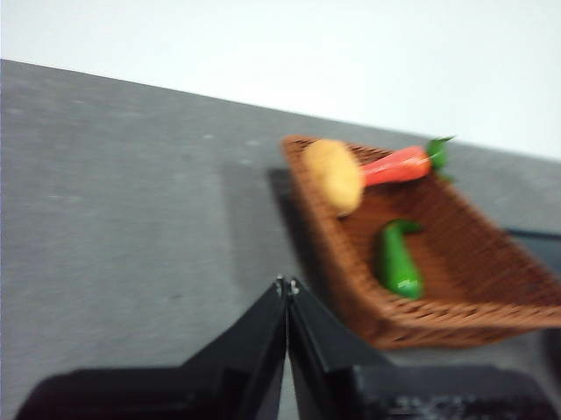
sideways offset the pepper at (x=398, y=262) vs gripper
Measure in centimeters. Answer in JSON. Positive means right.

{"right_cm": 9.3}

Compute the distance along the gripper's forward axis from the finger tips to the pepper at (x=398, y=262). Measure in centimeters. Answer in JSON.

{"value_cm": 18.2}

